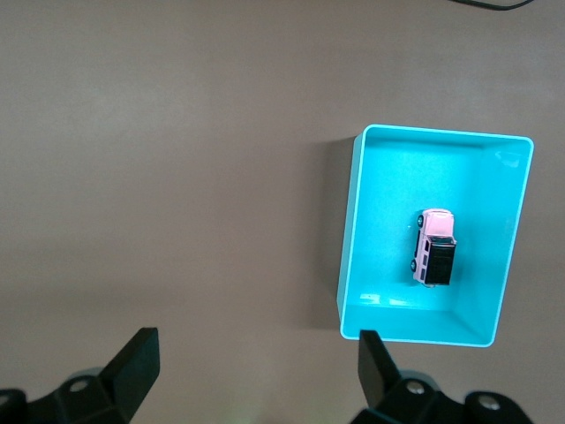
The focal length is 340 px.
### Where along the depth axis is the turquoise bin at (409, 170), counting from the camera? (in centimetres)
About 55.7 centimetres.

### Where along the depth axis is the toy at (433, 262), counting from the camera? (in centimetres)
About 53.7 centimetres.

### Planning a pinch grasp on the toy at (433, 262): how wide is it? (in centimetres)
That'd be about 5.6 centimetres.

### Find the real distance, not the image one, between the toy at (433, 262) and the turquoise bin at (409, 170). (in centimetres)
Somewhere around 15.3 centimetres.

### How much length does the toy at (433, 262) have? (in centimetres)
I'd put the toy at (433, 262) at 12.7 centimetres.

